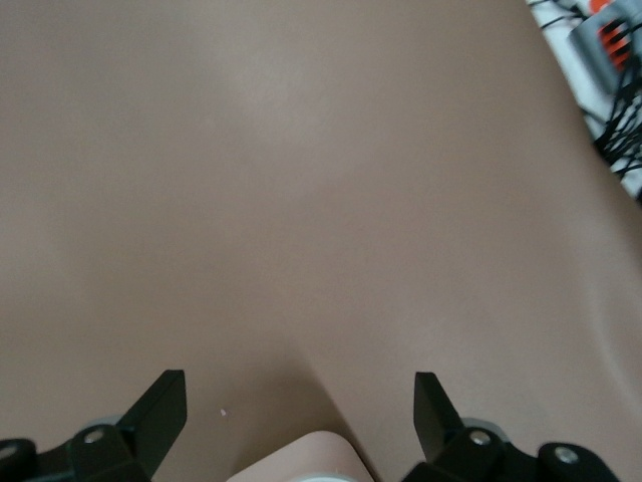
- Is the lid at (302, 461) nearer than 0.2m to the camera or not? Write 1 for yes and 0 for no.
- 0
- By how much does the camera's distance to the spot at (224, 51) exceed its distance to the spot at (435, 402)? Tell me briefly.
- Around 0.363m, I think.
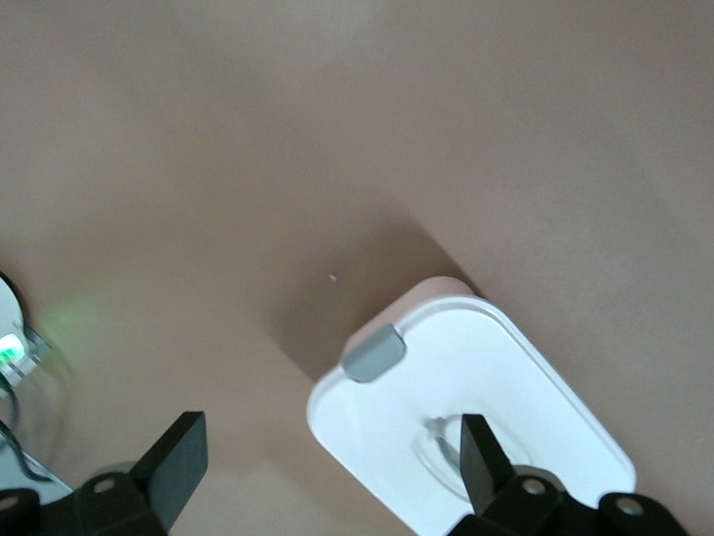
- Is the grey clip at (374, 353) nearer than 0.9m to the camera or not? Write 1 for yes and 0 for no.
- 1
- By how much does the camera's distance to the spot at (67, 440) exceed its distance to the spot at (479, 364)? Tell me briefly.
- Around 0.275m, I think.
